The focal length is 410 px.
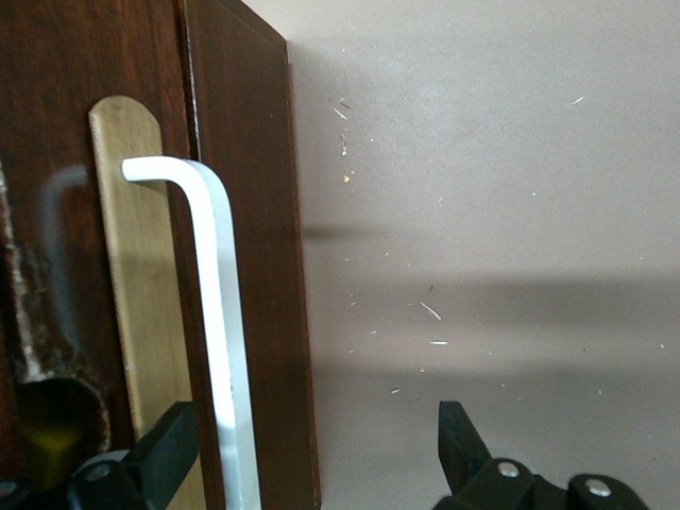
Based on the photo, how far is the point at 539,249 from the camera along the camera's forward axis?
0.249m

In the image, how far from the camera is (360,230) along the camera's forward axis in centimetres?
27.7

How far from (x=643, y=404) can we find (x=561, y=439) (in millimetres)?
52

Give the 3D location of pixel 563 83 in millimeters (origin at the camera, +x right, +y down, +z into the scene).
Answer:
(125, -100, 232)

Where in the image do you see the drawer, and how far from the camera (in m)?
(117, 319), 0.134 m

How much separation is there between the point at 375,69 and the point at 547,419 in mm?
249

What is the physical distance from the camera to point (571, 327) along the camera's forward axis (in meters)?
0.250

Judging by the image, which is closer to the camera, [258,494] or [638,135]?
[258,494]

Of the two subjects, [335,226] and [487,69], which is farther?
[335,226]

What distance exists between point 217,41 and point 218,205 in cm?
10.6

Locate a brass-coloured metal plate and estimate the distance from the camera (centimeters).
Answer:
(138,319), 14.0 centimeters

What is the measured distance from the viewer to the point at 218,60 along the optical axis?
0.189m

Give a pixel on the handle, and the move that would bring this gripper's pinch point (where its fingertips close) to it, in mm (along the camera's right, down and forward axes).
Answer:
(219,319), offset (-28, -44, -35)

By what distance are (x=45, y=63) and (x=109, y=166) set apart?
0.102 ft

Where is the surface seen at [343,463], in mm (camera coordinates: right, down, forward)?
(0, 154, 308)

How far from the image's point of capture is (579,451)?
0.853 feet

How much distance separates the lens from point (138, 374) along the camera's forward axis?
0.140m

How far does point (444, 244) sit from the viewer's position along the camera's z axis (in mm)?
264

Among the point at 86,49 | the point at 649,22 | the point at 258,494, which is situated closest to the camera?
the point at 86,49

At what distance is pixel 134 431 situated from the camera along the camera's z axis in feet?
0.459
